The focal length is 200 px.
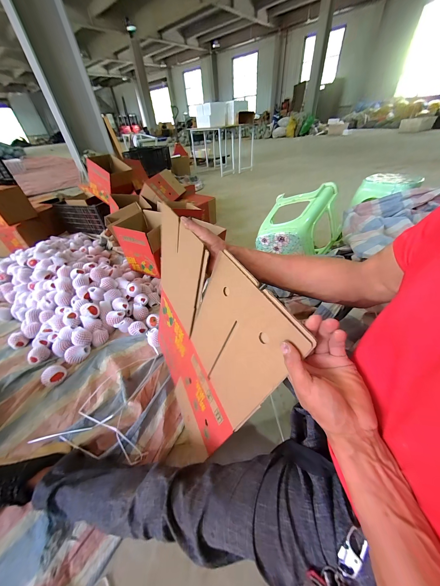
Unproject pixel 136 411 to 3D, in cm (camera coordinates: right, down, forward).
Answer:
(-28.7, 40.8, 68.7)

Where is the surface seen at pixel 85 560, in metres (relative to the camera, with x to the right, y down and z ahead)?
(-0.311, 0.621, 0.463)

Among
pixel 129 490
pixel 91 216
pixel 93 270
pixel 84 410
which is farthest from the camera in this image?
pixel 91 216

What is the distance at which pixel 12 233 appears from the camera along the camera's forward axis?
1.694 metres

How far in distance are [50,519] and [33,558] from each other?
60 millimetres

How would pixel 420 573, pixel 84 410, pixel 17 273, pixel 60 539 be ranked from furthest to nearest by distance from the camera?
pixel 17 273, pixel 84 410, pixel 60 539, pixel 420 573

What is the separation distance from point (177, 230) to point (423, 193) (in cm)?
145.6

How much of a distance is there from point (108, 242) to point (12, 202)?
83.5 cm

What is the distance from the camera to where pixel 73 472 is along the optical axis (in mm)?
513

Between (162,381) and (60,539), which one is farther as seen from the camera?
(162,381)

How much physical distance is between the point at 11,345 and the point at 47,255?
65.2 cm

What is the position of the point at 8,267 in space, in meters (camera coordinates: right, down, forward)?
(-1.410, -0.169, 1.330)

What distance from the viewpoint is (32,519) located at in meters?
0.518

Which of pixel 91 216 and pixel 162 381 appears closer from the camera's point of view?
pixel 162 381

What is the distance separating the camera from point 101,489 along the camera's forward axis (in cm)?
45.0

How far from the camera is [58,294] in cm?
100.8

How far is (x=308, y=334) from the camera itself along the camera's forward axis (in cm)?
26.3

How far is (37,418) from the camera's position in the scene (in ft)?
2.283

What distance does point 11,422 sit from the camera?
0.695 m

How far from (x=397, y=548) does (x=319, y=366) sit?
166mm

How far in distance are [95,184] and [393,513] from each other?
8.034ft

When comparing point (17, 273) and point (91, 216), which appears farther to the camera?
point (91, 216)

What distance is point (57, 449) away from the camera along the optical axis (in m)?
0.593
